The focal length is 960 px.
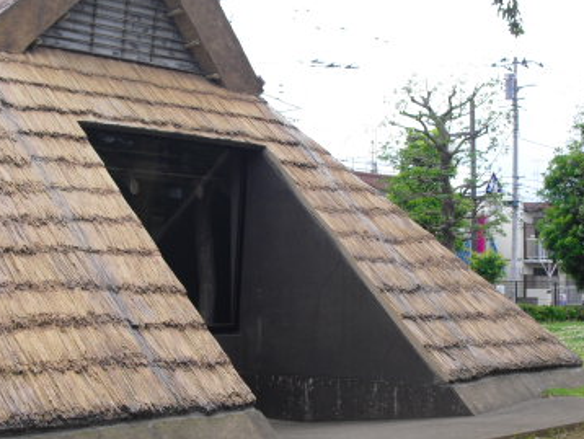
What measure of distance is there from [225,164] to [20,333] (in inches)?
229

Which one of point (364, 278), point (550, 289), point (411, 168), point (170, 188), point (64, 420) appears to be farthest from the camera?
point (550, 289)

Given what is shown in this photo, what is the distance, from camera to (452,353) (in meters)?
10.9

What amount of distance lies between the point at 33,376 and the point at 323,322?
4.68m

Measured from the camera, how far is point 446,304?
39.0ft

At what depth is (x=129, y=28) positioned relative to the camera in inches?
529

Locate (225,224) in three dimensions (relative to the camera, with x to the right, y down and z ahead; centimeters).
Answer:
(-91, 7, 1325)

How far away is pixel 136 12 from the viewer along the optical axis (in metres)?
13.5

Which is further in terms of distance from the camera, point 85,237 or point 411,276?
point 411,276

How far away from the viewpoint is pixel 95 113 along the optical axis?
11.5m

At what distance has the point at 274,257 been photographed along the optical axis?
1249cm

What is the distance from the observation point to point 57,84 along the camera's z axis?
38.6ft

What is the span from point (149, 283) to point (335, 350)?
9.82 ft

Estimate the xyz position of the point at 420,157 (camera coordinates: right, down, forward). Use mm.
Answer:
(4959, -2385, 37659)

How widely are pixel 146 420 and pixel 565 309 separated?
121 feet

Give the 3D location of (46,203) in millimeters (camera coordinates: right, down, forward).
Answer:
(-2449, -161, 9609)

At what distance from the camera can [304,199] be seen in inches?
481

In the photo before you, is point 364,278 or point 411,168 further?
point 411,168

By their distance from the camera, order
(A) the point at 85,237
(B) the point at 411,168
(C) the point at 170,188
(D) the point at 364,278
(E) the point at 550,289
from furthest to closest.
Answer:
(E) the point at 550,289 → (B) the point at 411,168 → (C) the point at 170,188 → (D) the point at 364,278 → (A) the point at 85,237

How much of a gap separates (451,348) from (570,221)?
1356 inches

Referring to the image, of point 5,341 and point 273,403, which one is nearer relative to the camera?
point 5,341

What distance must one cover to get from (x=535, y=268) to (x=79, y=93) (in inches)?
2465

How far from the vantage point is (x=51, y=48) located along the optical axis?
41.2 feet
